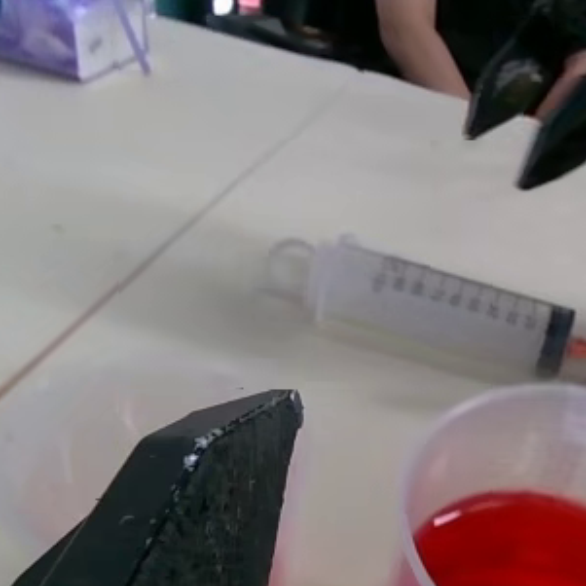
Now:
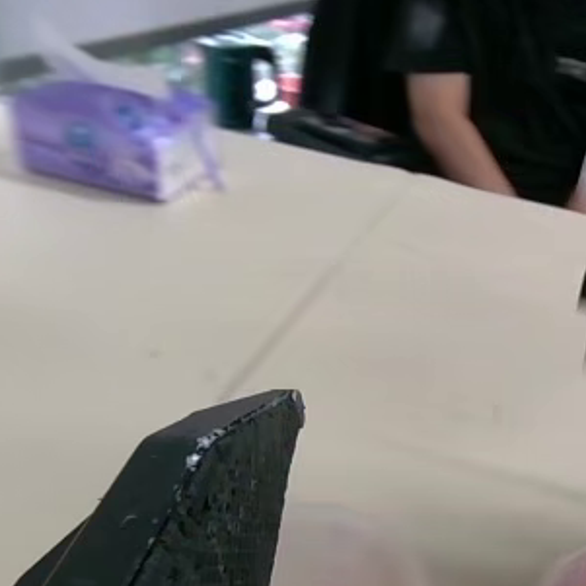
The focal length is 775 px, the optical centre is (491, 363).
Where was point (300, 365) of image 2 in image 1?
[218, 246]
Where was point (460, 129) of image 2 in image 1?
[426, 39]
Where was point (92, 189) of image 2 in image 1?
[5, 64]
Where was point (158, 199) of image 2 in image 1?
[78, 78]
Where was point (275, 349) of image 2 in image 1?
[192, 230]
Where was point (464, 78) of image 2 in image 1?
out of view
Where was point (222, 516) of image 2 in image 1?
on the gripper
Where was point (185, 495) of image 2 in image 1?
on the gripper
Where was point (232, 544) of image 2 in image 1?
on the gripper
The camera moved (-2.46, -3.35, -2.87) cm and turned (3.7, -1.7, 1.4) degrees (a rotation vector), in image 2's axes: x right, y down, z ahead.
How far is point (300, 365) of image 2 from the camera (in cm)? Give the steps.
In image 1: (218, 246)
Lens distortion: small
Corrected for the turn = (218, 246) rotated by (-3.7, 1.7, -1.4) degrees = (243, 304)
Disparity in y = 304 - 365 = -61 px
Pixels from centre = 304 - 363 = -59 px
Depth = (focal length · move down - pixels from centre · move ahead) / disparity = (775 · (-3.35) - (-59) · (-2.87)) / (-61) = (-2596.25 - 169.33) / (-61) = -2765.58 / (-61) = 45.3 cm
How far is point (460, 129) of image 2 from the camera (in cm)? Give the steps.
In image 1: (426, 39)
Lens distortion: small
Corrected for the turn = (426, 39) rotated by (-3.7, 1.7, -1.4) degrees = (443, 98)
Disparity in y = 98 - 129 = -31 px
Pixels from centre = 98 - 363 = -265 px
Depth = (focal length · move down - pixels from centre · move ahead) / disparity = (775 · (-3.35) - (-265) · (-2.87)) / (-31) = (-2596.25 - 760.55) / (-31) = -3356.8 / (-31) = 108.3 cm
